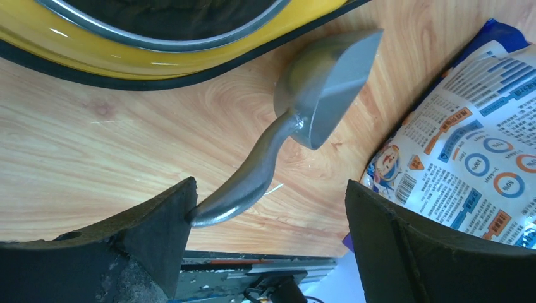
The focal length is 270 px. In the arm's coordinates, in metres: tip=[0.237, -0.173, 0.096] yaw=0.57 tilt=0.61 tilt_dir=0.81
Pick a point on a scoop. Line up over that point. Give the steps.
Scoop: pixel (324, 77)
Spot straight below the gripper: (204, 108)
Offset right in the picture ≈ 0.066 m
Offset up in the picture ≈ 0.030 m
Picture right, in the arm's axes = (cos(yaw), sin(yaw)) = (cos(0.57), sin(0.57)) = (0.842, 0.540)
Picture up, in the arm's axes = (-sin(yaw), cos(yaw)) = (-0.540, 0.842)
Move = offset right · picture right + offset up · picture up = 0.066 · (0.842, 0.540) + 0.030 · (-0.540, 0.842) = (0.039, 0.061) m
Target = tip + move = (0.237, -0.173) + (0.039, 0.061) = (0.276, -0.112) m
Distance to move = √(0.039² + 0.061²) = 0.072 m
Lined up already (within 0.02 m)? 0.072 ≥ 0.02, so no
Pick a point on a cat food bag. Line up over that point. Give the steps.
Cat food bag: pixel (451, 168)
Spot straight below the gripper: (204, 108)
Offset right in the picture ≈ 0.233 m
Offset up in the picture ≈ -0.103 m
Picture right, in the arm's axes = (cos(yaw), sin(yaw)) = (cos(0.57), sin(0.57)) = (0.842, 0.540)
Picture up, in the arm's axes = (-sin(yaw), cos(yaw)) = (-0.540, 0.842)
Move = offset right · picture right + offset up · picture up = 0.233 · (0.842, 0.540) + (-0.103) · (-0.540, 0.842) = (0.252, 0.039) m
Target = tip + move = (0.237, -0.173) + (0.252, 0.039) = (0.489, -0.134) m
Distance to move = √(0.252² + 0.039²) = 0.255 m
Lined up already (within 0.02 m)? 0.255 ≥ 0.02, so no
